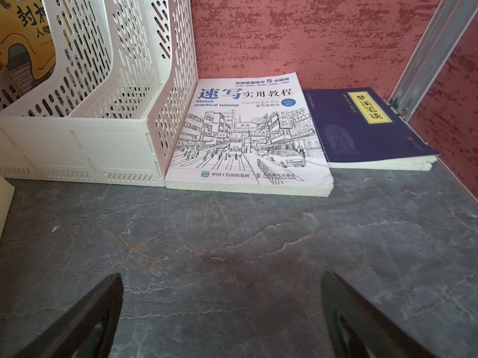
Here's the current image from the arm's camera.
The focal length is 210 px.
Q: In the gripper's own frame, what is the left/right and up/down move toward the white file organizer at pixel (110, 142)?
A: Left 11.3 centimetres, then up 1.1 centimetres
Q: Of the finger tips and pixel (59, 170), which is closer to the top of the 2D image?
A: Pixel (59, 170)
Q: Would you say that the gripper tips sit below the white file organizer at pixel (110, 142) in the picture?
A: Yes
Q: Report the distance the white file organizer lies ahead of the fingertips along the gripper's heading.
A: 14.1 centimetres
